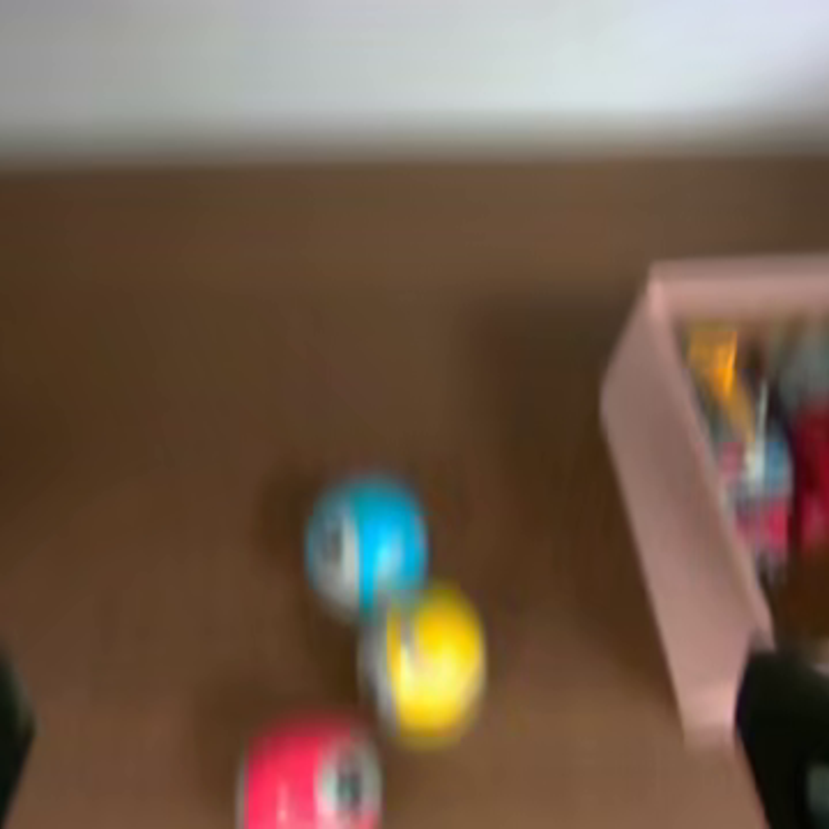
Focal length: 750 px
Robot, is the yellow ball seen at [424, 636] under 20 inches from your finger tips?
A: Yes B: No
A: Yes
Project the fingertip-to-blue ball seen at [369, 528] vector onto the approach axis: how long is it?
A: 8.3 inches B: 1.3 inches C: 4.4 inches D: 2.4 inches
A: 8.3 inches
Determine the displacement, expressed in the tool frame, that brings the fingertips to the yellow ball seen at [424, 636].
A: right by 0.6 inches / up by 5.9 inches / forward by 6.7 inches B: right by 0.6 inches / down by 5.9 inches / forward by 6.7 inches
B: right by 0.6 inches / down by 5.9 inches / forward by 6.7 inches
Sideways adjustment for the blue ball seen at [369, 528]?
Left by 0.4 inches.
